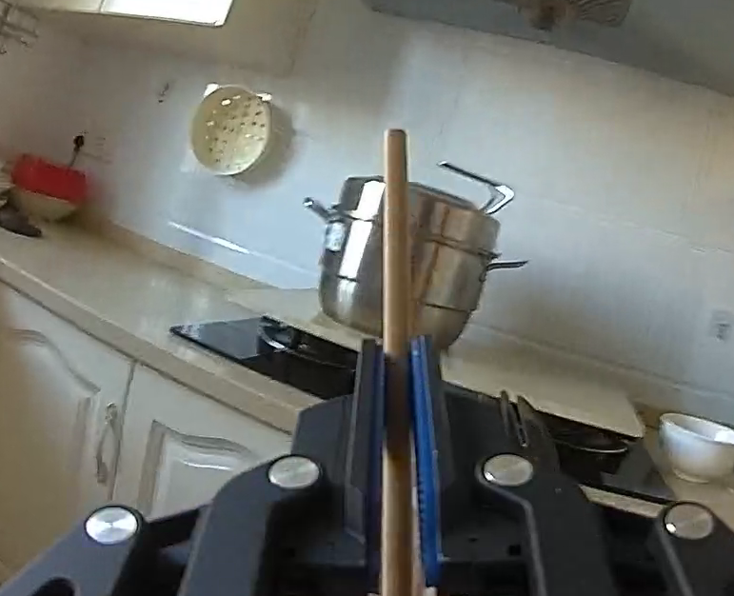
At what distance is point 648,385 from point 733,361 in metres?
0.196

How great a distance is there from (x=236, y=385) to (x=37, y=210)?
96.8 centimetres

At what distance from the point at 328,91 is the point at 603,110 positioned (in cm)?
63.5

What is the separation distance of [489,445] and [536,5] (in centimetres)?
106.4

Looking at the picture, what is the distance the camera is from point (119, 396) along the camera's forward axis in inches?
32.34

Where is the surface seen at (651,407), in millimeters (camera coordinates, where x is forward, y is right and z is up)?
(1115, 588, -245)

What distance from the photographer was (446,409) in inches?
4.03

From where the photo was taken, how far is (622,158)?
1122 millimetres

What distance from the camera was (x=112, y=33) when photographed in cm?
134.7

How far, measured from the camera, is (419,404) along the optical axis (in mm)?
105

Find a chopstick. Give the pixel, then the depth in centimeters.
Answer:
[395, 334], 12.5 centimeters

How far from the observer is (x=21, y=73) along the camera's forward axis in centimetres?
136.8

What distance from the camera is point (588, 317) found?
115.7 centimetres

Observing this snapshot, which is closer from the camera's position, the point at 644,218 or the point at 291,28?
the point at 644,218

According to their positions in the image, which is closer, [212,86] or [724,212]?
[724,212]

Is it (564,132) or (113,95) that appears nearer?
(564,132)

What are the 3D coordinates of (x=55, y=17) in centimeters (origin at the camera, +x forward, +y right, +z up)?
(129.8, -86.4, 72.5)

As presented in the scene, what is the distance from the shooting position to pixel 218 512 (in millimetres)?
76
